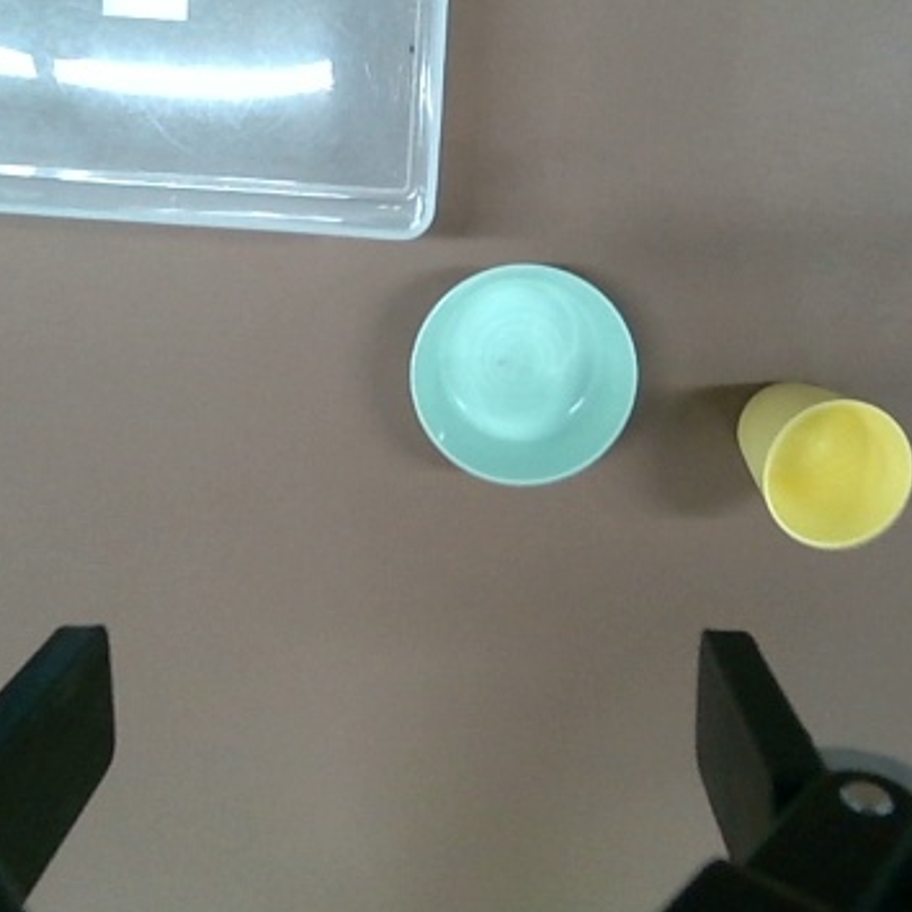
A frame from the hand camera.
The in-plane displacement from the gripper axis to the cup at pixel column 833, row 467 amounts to 8.4 inches right and 2.3 inches down.
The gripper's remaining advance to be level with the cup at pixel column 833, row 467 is 15.1 inches.
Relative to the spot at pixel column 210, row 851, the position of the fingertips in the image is higher.
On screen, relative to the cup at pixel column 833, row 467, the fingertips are lower.
